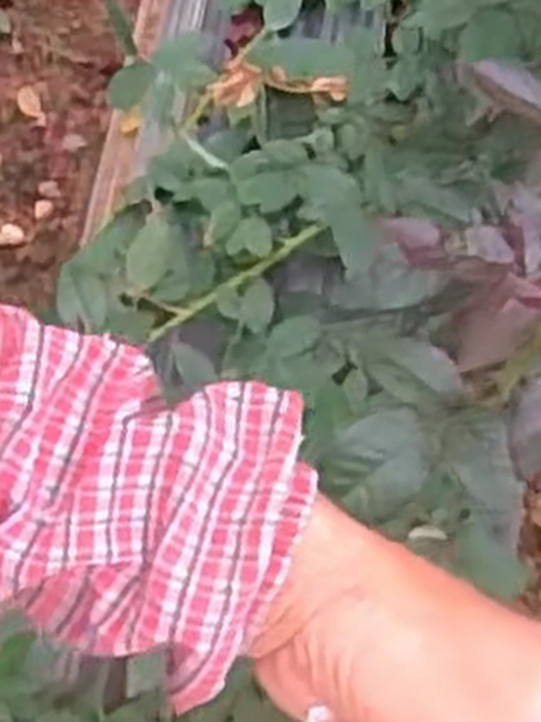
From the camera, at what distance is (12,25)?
4.476 ft

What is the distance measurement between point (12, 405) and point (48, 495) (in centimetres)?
2.9

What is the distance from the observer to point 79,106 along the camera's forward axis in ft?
4.47

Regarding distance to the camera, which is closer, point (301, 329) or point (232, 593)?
point (232, 593)

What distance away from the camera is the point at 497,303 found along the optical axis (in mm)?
401

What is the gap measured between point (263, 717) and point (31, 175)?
0.67 metres

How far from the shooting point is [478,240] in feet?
1.32

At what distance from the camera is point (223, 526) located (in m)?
0.37

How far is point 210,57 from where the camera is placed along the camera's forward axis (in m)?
1.11

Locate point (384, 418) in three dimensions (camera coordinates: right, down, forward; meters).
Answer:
(0.044, 0.021, 0.476)

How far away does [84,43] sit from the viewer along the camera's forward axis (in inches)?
53.67

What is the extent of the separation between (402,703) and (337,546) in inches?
1.82

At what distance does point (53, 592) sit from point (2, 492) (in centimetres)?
4.7

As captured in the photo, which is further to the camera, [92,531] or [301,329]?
[301,329]

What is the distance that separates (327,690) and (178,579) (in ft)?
0.20

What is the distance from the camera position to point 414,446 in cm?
47.3

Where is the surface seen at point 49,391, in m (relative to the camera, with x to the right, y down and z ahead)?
(-0.065, 0.008, 0.368)

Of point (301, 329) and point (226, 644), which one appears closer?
point (226, 644)

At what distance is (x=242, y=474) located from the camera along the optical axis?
374mm

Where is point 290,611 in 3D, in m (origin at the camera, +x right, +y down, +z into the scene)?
(0.006, 0.072, 0.373)

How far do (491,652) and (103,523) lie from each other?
0.386 ft
